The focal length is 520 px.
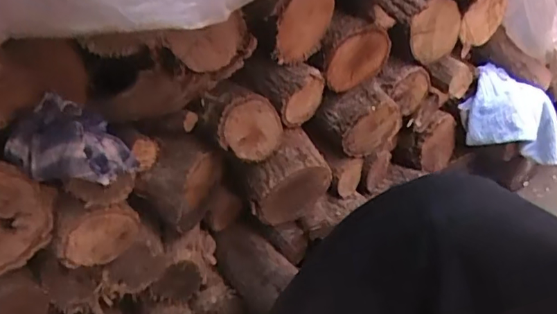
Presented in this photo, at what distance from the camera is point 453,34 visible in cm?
73.7

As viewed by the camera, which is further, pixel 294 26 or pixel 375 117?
pixel 375 117

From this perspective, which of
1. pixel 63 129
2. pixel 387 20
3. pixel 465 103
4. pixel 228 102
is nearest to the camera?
pixel 63 129

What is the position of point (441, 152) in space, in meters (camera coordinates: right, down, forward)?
(0.273, -0.007, 0.867)

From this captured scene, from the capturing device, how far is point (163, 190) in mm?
619

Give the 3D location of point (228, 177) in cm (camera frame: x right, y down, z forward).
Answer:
(-7.0, 2.9, 73.7)

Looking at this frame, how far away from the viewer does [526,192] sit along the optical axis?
1011 millimetres

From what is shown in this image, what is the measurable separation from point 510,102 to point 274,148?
1.365 feet

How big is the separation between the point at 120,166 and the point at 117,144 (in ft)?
0.075

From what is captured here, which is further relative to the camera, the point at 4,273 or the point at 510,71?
the point at 510,71

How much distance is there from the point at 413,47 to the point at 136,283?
18.99 inches

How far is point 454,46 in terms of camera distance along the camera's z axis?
746 mm

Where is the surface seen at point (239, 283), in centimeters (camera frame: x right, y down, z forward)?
(-5.4, 17.4, 71.5)

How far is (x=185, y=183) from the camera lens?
1.997 ft

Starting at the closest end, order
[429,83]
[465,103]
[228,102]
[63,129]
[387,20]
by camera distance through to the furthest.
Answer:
[63,129], [228,102], [387,20], [429,83], [465,103]

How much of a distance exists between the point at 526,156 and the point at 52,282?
75.6 centimetres

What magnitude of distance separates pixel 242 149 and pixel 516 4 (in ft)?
1.687

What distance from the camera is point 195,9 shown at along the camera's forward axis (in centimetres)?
34.2

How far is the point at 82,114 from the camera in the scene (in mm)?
505

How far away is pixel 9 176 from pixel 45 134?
0.054 m

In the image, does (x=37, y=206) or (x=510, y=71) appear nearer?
(x=37, y=206)

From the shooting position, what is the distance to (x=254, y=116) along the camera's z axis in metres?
0.636

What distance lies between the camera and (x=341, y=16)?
25.56 inches
